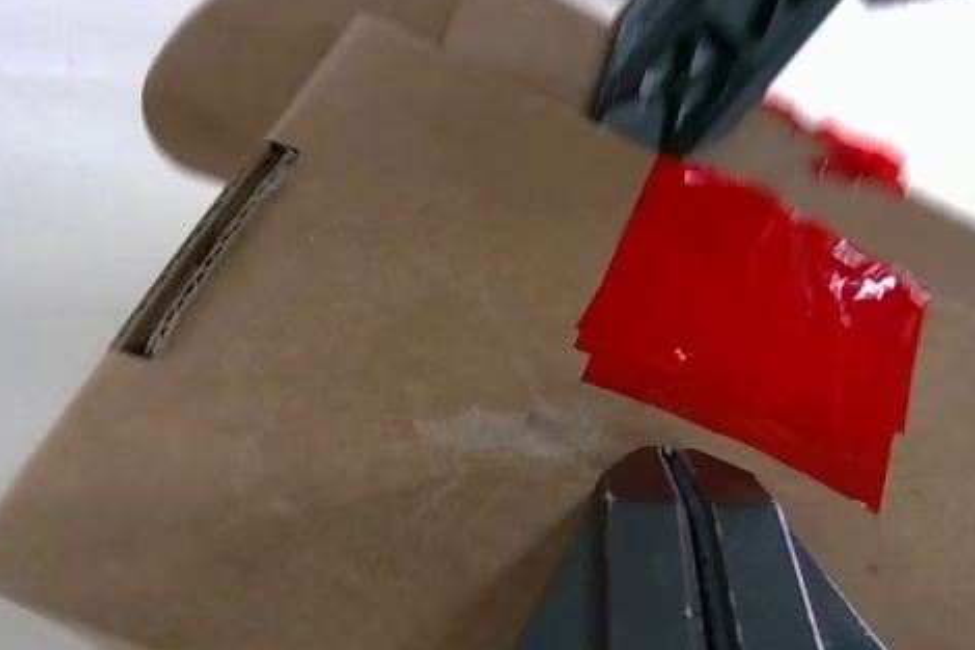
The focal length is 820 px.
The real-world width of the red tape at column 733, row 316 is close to 4.6 cm.
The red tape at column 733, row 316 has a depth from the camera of 11.5 cm.
